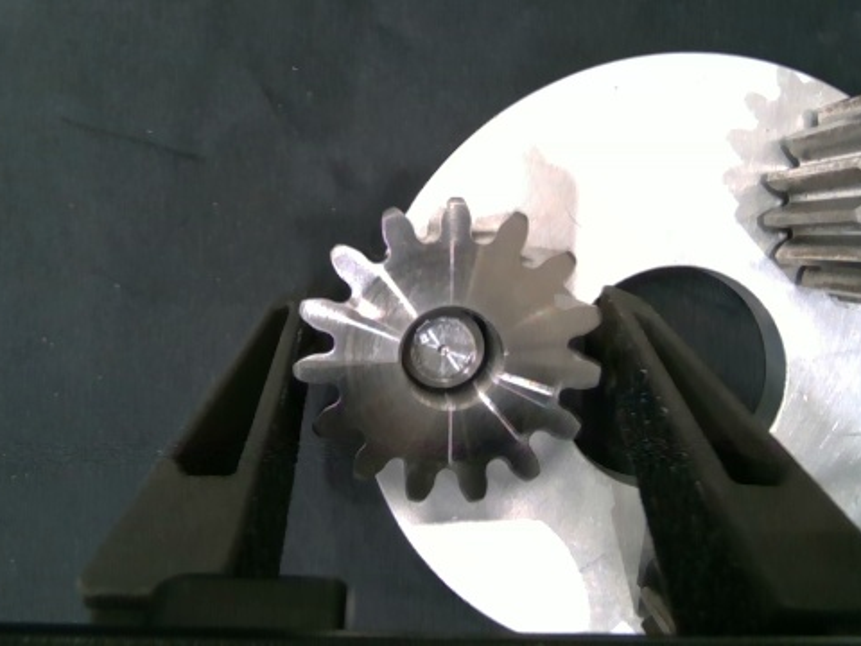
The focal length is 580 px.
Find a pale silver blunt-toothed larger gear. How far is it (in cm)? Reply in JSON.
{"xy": [452, 361], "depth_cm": 10.3}
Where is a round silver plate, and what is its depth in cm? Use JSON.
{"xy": [628, 155], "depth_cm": 11.8}
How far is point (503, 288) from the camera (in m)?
0.099
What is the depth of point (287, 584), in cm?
6.4
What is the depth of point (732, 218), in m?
0.120
